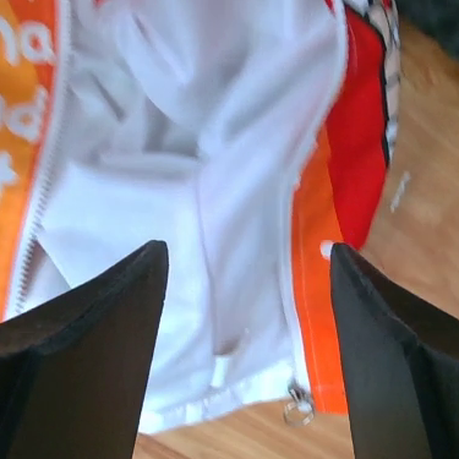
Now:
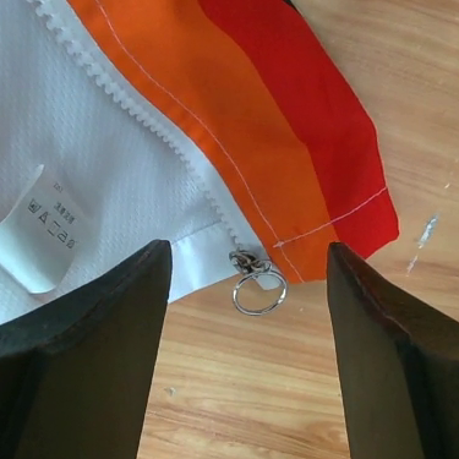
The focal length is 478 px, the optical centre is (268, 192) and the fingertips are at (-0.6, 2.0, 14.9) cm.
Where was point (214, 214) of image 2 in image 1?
[291, 360]
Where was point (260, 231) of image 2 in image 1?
[310, 374]
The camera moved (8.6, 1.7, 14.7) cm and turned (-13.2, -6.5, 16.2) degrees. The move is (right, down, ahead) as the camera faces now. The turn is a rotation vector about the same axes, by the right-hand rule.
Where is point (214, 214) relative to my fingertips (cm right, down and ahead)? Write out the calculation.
In image 1: (291, 360)
Lens distortion: small
Corrected for the turn = (291, 360) rotated by (13.2, 6.5, -16.2) degrees = (372, 227)
Parallax in x = 372 − 214 = 158 px
Pixels from centre = 372 − 268 = 104 px
Depth = (focal length × move right − pixels from centre × move ahead) / parallax = (478 × 8.6 − 104 × 14.7) / 158 = (4110.8 − 1528.8) / 158 = 2582 / 158 = 16.3 cm
Right of the camera = (x − centre x) × depth / focal length = (214 − 268) × 16.3 / 478 = -1.8 cm
Down from the camera = (y − centre y) × depth / focal length = (214 − 192) × 16.3 / 478 = 0.8 cm
Offset = (right, down, depth) − fingertips = (-1.8, 0.8, 16.3) − (-0.6, 2.0, 14.9) = (-1.2, -1.2, 1.4) cm
Between the fingers? no
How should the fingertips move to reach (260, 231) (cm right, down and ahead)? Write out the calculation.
In image 1: (310, 374)
Lens distortion: small
Corrected for the turn = (310, 374) rotated by (13.2, 6.5, -16.2) degrees = (394, 234)
Parallax in x = 394 − 260 = 134 px
Pixels from centre = 394 − 268 = 126 px
Depth = (focal length × move right − pixels from centre × move ahead) / parallax = (478 × 8.6 − 126 × 14.7) / 134 = (4110.8 − 1852.2) / 134 = 2258.6 / 134 = 16.9 cm
Right of the camera = (x − centre x) × depth / focal length = (260 − 268) × 16.9 / 478 = -0.3 cm
Down from the camera = (y − centre y) × depth / focal length = (231 − 192) × 16.9 / 478 = 1.4 cm
Offset = (right, down, depth) − fingertips = (-0.3, 1.4, 16.9) − (-0.6, 2.0, 14.9) = (0.3, -0.6, 2.0) cm
Between the fingers? no
